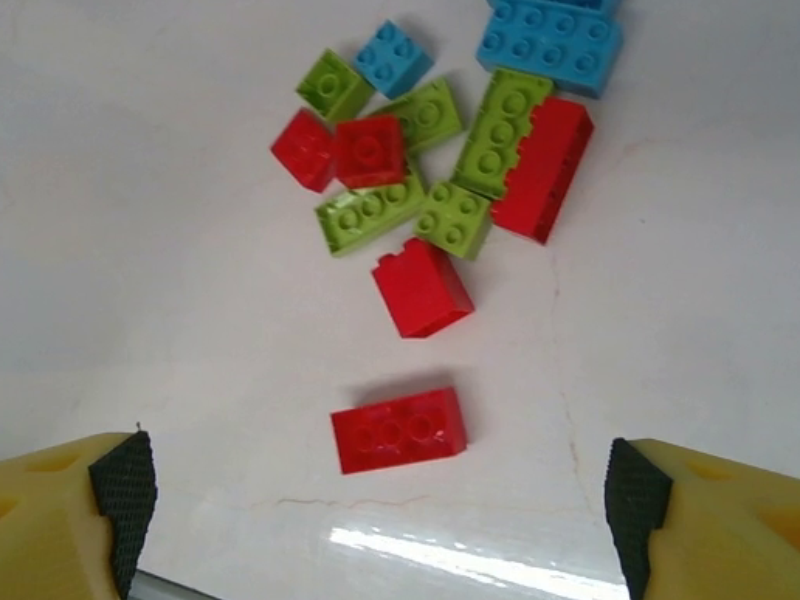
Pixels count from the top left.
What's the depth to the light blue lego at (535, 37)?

11.6 inches.

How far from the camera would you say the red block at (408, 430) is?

11.7 inches.

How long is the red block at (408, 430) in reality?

2.6 inches.

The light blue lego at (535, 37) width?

1.3 inches.

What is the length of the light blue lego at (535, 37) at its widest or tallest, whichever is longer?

2.6 inches.

